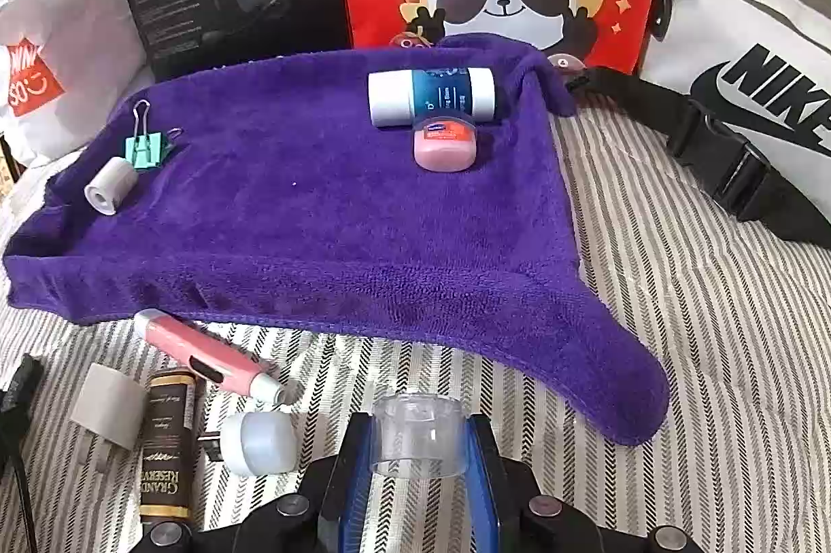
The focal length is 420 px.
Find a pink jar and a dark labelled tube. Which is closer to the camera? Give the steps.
Pink jar: at (445, 147), depth ≈ 20.5 cm
Dark labelled tube: at (166, 456), depth ≈ 13.5 cm
Compare the depths: 13.5 < 20.5
Closer: dark labelled tube
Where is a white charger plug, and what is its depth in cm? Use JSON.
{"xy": [107, 402], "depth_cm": 13.2}
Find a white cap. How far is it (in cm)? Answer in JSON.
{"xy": [260, 443], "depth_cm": 13.1}
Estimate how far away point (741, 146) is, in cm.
17.9
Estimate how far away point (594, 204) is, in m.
0.209
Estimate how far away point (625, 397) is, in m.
0.131
